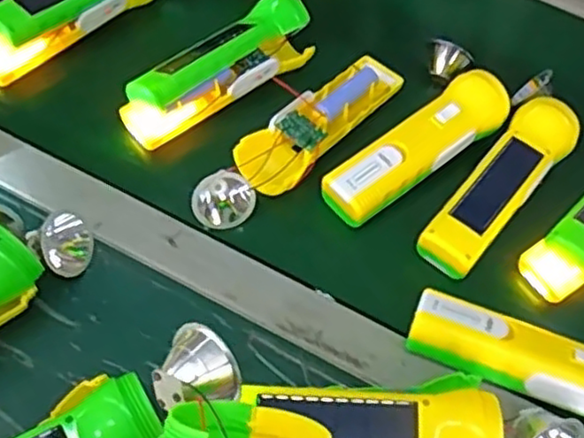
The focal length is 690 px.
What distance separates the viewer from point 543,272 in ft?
1.617

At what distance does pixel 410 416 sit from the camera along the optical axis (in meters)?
0.388

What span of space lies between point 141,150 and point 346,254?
0.589 feet

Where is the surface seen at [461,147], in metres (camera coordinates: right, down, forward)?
(0.132, -0.056, 0.533)

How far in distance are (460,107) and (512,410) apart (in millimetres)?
232

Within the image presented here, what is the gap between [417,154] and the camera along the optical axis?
51.0 cm

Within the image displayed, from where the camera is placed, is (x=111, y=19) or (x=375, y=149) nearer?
(x=375, y=149)

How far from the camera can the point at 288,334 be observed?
0.452 metres

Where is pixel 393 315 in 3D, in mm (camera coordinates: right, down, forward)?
(76, 73, 512)

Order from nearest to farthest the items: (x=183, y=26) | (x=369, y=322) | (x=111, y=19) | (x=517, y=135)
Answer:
(x=369, y=322) → (x=517, y=135) → (x=111, y=19) → (x=183, y=26)

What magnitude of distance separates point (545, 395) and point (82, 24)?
452 mm

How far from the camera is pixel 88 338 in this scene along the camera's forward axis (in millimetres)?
450

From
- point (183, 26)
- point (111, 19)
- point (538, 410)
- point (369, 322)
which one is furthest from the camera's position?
point (183, 26)

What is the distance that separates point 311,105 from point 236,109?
63 mm

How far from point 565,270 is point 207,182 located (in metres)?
0.267

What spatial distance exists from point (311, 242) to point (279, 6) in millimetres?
209

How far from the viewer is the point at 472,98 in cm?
53.6

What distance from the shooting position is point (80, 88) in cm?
61.1

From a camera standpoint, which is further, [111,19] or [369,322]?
[111,19]

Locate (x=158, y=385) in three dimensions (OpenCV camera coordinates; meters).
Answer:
(-0.058, 0.073, 0.301)

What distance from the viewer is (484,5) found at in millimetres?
760

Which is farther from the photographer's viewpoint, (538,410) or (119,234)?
(119,234)

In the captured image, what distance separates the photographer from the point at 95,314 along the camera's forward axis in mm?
458
